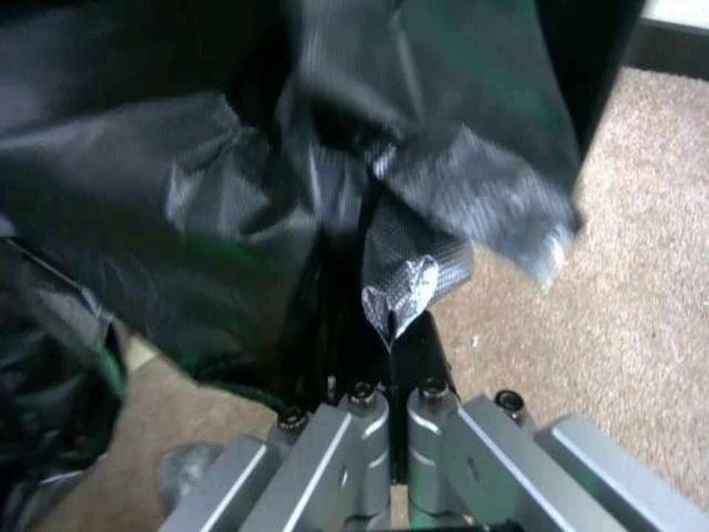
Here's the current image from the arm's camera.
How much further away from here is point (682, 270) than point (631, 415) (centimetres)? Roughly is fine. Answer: 6
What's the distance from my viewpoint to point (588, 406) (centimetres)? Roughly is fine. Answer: 35
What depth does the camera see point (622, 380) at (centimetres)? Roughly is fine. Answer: 36
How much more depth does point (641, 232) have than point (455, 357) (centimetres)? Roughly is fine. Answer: 6
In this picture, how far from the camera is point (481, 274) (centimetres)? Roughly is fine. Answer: 40
